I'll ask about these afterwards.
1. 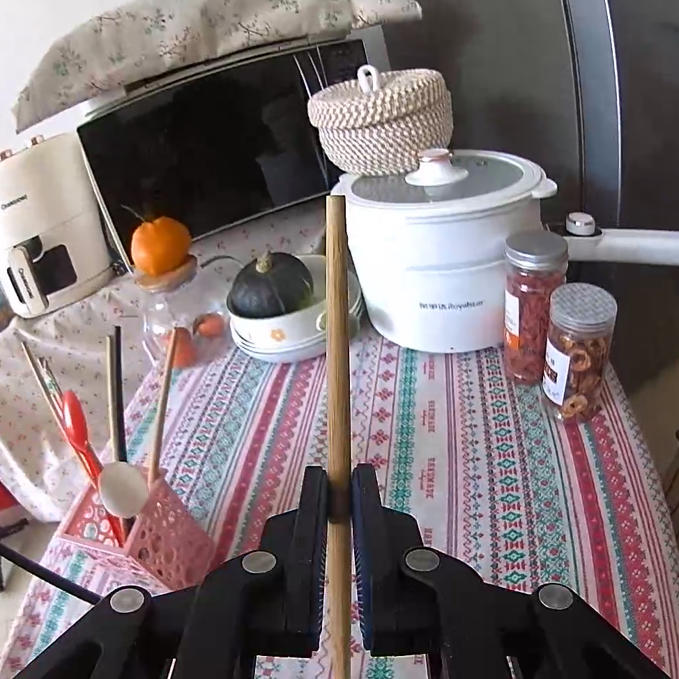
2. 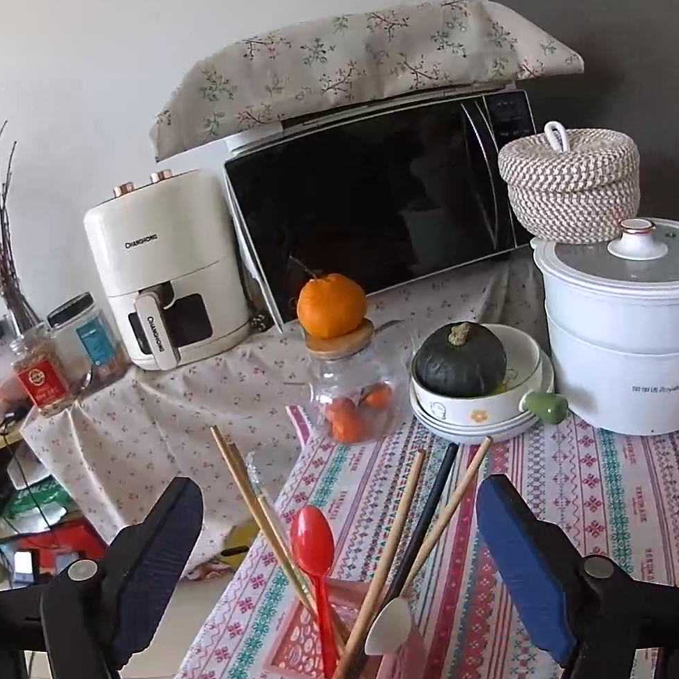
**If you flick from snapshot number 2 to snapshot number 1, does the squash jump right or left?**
left

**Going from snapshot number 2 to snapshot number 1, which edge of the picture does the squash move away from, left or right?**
right

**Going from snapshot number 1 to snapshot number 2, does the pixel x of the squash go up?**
yes

